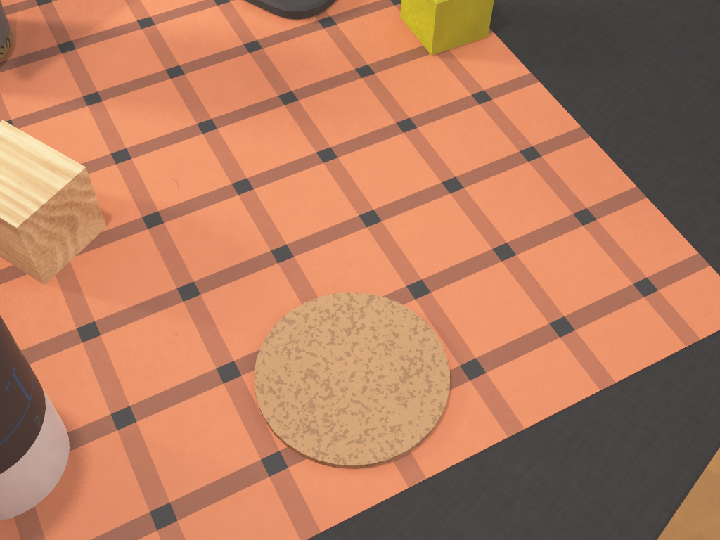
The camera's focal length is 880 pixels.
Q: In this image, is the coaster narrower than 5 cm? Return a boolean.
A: False
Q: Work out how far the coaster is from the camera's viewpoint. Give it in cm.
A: ~42.1 cm.
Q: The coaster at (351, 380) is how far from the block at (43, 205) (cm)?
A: ~17.2 cm.
